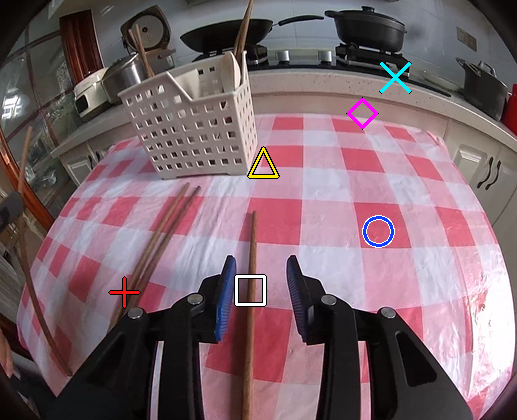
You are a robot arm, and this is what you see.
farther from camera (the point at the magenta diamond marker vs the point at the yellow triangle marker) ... the point at the magenta diamond marker
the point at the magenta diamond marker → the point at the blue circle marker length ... 11.6 inches
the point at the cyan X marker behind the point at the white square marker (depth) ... 6.0 inches
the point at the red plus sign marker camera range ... 6.2 inches
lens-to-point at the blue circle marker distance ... 6.7 inches
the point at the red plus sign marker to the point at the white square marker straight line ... 5.2 inches
